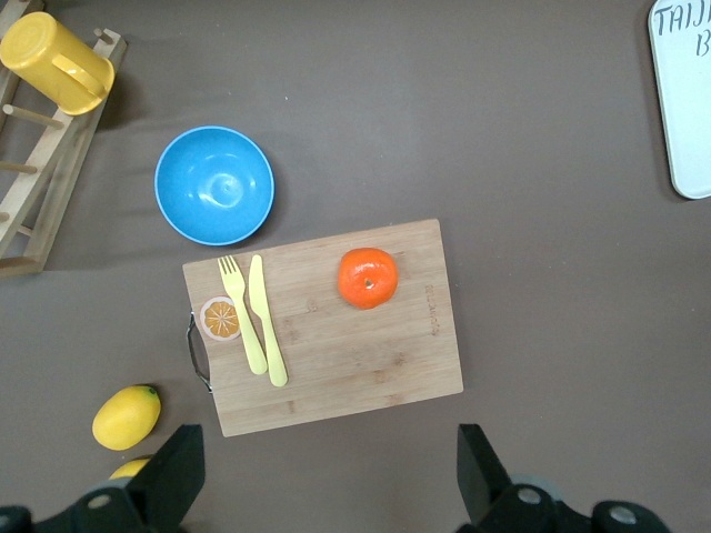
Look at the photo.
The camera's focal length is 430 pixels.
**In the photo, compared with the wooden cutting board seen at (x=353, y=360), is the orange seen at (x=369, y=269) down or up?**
Up

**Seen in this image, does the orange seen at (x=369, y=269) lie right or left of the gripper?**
Right

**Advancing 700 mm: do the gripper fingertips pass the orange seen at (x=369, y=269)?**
Yes

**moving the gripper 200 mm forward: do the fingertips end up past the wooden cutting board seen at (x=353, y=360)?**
No

